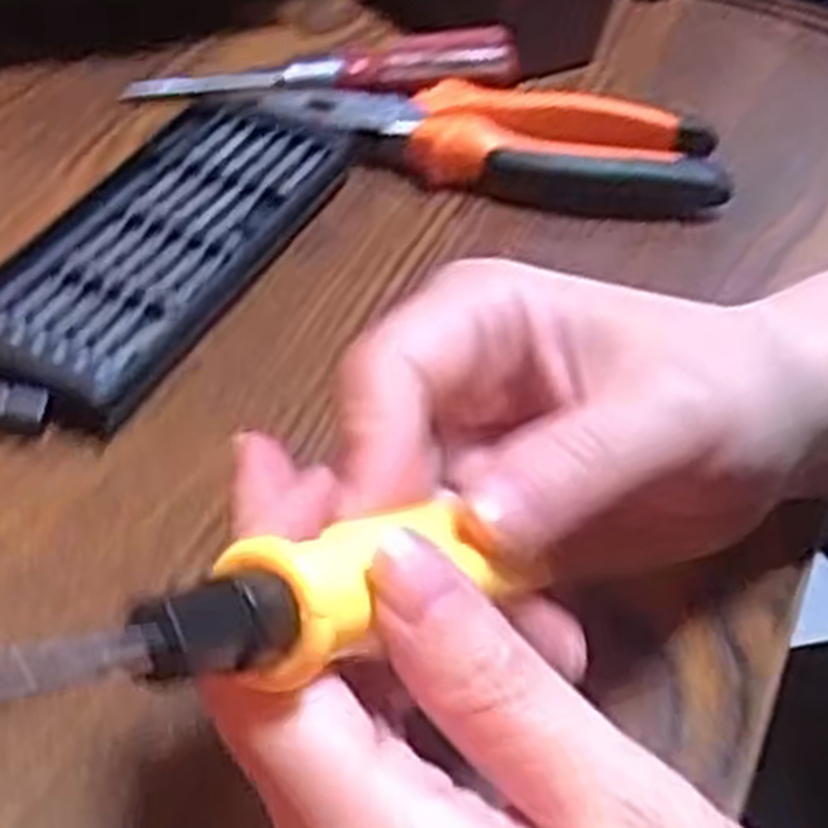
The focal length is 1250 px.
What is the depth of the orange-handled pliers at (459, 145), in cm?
43.8
